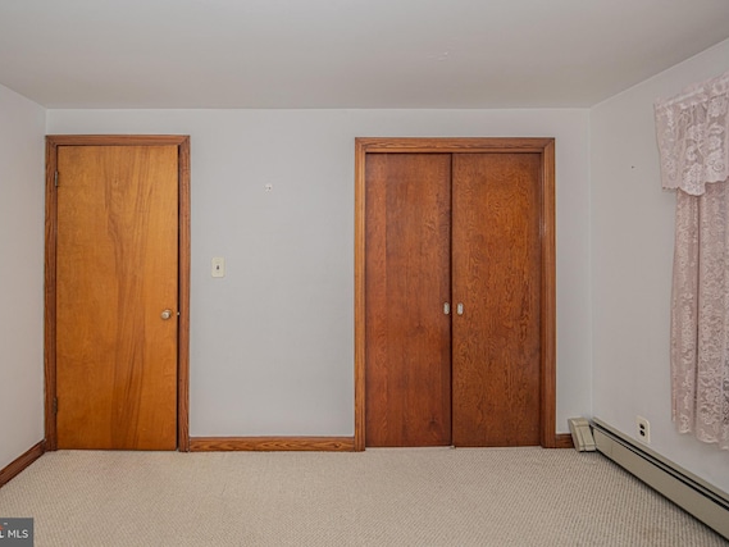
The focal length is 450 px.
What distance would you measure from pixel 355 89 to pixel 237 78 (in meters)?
0.66

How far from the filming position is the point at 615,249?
280 centimetres

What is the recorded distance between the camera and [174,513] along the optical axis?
2.24 m

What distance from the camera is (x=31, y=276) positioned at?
8.96 feet

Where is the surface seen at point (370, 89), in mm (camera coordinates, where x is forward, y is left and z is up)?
(2601, -35, 1072)

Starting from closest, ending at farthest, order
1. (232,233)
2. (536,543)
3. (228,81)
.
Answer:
(536,543) < (228,81) < (232,233)

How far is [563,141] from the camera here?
302 centimetres

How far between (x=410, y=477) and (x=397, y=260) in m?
1.33

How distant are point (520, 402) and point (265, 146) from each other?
242 centimetres

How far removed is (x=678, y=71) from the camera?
7.58 feet

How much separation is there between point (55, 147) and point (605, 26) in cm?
318

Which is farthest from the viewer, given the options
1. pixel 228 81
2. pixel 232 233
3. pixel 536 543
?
pixel 232 233

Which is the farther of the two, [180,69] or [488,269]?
[488,269]

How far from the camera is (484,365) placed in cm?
302

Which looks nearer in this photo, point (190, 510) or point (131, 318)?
point (190, 510)

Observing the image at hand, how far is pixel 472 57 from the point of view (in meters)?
2.20

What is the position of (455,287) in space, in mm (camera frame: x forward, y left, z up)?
(3001, -605, -94)

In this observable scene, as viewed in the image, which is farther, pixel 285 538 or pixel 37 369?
pixel 37 369

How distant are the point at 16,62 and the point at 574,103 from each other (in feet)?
10.4

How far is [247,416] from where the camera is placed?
2966 mm

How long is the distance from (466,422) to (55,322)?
2791mm

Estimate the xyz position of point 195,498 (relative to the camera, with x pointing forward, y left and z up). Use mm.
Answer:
(2369, 904, -1204)

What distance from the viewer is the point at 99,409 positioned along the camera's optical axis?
2884 mm
